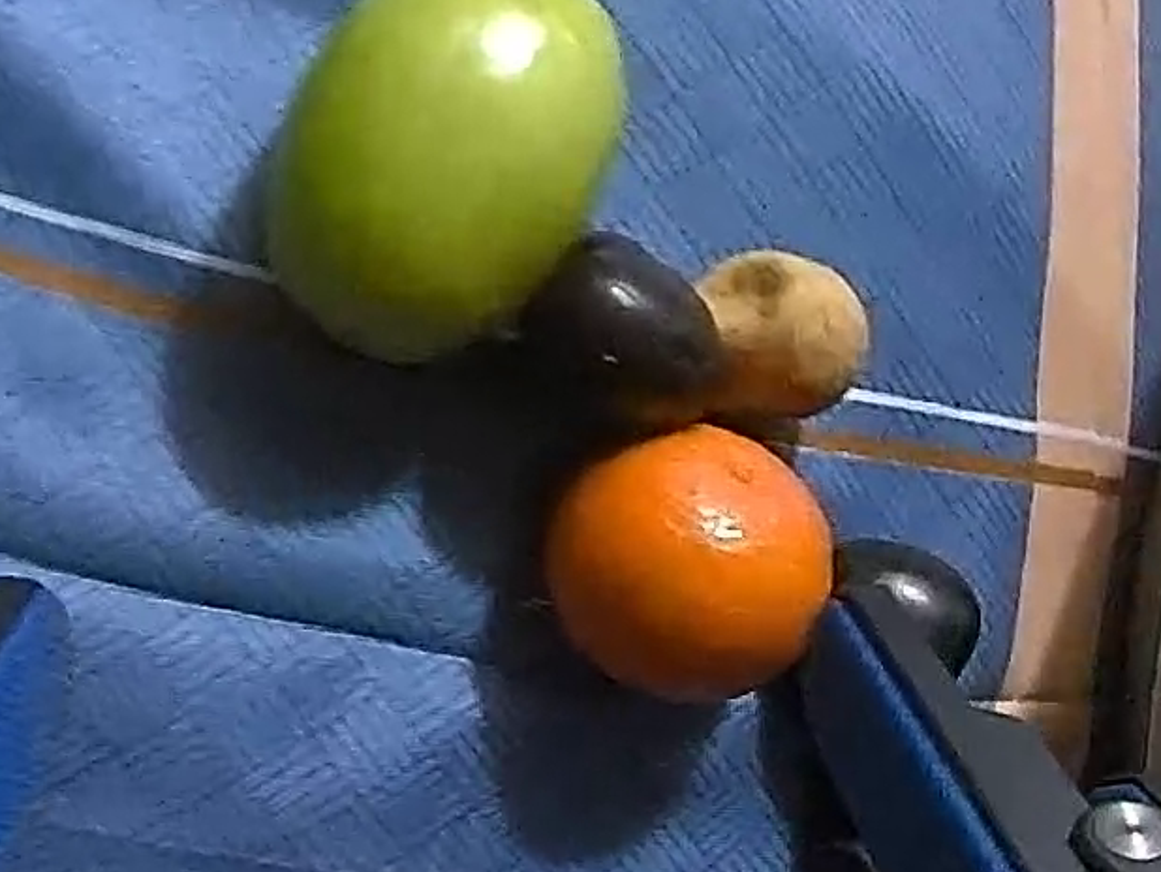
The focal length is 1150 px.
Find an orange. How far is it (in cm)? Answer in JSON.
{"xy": [686, 560], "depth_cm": 13.0}
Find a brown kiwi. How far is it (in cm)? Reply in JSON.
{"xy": [782, 331], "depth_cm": 14.6}
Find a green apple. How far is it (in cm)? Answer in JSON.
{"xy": [446, 158], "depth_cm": 12.6}
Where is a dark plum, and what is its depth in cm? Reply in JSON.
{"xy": [619, 311], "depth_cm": 13.5}
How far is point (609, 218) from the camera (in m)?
0.165
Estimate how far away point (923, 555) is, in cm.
15.4
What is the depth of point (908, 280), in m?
0.174
